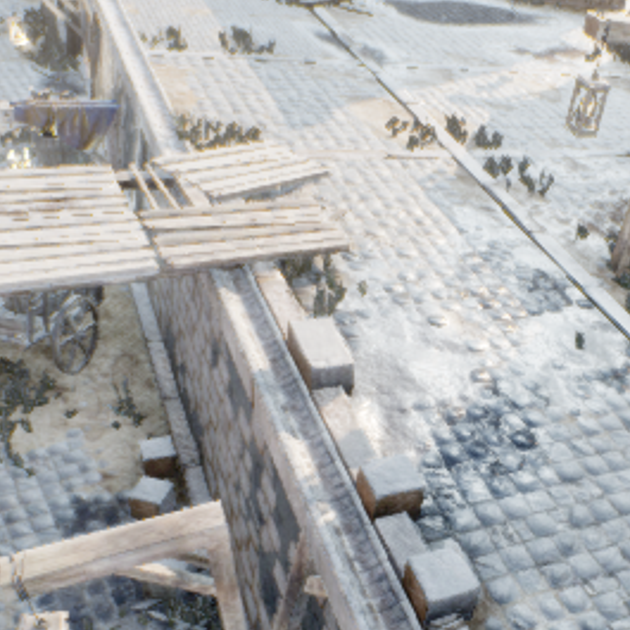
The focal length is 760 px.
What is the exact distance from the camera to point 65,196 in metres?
9.53

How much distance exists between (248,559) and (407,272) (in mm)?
3800

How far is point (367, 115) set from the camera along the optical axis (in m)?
13.4

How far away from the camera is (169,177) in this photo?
1048cm

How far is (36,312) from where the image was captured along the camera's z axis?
12.3 meters

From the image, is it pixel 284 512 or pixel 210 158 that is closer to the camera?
pixel 284 512

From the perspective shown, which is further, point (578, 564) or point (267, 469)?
point (267, 469)

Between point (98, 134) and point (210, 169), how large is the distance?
343 centimetres

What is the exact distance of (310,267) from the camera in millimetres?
9131

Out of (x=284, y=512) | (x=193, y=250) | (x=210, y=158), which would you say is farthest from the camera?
(x=210, y=158)

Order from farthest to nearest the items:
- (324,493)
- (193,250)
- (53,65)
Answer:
(53,65) → (193,250) → (324,493)

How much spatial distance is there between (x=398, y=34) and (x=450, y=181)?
7.30 m

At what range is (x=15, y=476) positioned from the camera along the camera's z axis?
35.3ft

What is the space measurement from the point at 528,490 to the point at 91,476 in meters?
6.56

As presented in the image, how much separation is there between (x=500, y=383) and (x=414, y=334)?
1.13 m

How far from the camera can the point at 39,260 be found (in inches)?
333

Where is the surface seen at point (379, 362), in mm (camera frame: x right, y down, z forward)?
(689, 511, 7745)

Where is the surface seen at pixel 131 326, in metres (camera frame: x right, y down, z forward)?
(-2.85, 0.33, 13.69)

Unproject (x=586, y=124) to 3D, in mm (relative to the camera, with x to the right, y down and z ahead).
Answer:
(2930, -2008, 8108)

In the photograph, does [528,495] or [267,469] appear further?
[267,469]

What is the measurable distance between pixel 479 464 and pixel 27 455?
692cm

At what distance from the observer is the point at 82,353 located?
42.8 feet

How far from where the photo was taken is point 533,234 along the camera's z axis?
404 inches
